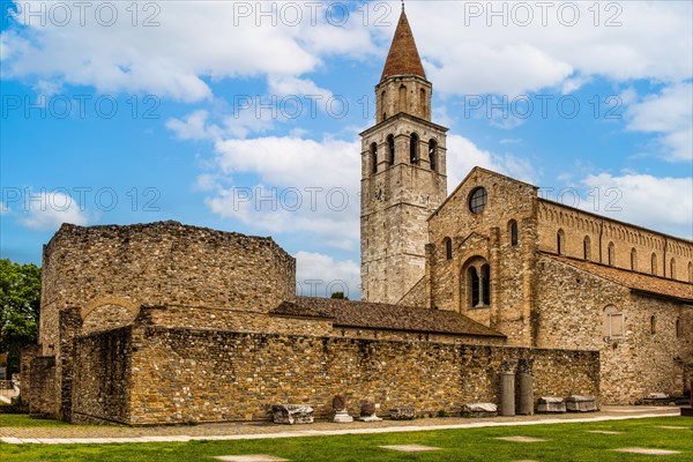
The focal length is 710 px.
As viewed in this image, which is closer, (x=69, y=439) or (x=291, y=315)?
(x=69, y=439)

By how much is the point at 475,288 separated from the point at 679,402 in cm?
1273

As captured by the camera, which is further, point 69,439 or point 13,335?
point 13,335

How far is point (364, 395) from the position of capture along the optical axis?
21891 millimetres

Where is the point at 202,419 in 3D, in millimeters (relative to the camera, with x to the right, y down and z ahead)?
(-3812, 5006, 18891)

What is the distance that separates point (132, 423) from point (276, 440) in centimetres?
517

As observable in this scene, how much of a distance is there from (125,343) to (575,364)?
1749 centimetres

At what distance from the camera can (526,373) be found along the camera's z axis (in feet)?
84.4

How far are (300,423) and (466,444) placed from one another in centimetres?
658

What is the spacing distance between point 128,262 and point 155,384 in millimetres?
7529

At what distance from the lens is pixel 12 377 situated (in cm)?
5809

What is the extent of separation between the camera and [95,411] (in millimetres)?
20734

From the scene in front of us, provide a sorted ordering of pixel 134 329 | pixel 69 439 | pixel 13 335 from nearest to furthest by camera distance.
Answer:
pixel 69 439 → pixel 134 329 → pixel 13 335

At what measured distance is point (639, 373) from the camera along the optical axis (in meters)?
32.5

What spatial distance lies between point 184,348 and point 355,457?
337 inches

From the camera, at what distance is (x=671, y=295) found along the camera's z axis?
3547 cm

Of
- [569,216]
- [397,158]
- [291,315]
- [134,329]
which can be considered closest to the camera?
[134,329]

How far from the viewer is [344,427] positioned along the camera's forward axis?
1862 cm

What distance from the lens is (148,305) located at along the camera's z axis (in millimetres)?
22953

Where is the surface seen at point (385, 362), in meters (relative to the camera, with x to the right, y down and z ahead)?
(1.22, 4.14, 22.52)

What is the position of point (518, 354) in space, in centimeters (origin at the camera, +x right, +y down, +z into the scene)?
(624, 447, 2592)

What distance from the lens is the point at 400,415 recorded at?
72.5ft
